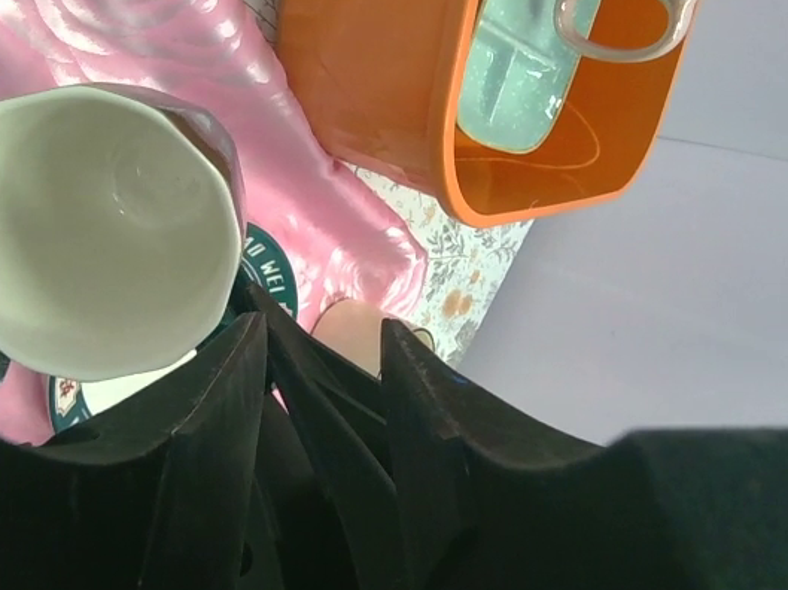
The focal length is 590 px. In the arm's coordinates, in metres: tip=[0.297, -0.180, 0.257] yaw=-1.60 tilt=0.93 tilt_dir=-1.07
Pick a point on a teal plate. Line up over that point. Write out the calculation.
Teal plate: pixel (522, 67)
Going straight down, the gripper lands at: (180, 262)
Offset right in the picture ≈ 0.324 m
Offset up in the picture ≈ 0.021 m
Picture right, in the arm's axes = (cos(yaw), sin(yaw)) = (cos(-1.60), sin(-1.60)) = (-0.029, -1.000)
Picture up, in the arm's axes = (-sin(yaw), cos(yaw)) = (1.000, -0.029)
Move = offset right * picture right + offset up * picture up = 0.324 * (-0.029, -1.000) + 0.021 * (1.000, -0.029) = (0.012, -0.325) m
New position = tip + move = (0.297, -0.180) + (0.012, -0.325) = (0.309, -0.505) m
Length of the move = sqrt(0.012^2 + (-0.325)^2) = 0.325 m
Already lined up (within 0.02 m)? 0.325 >= 0.02, so no
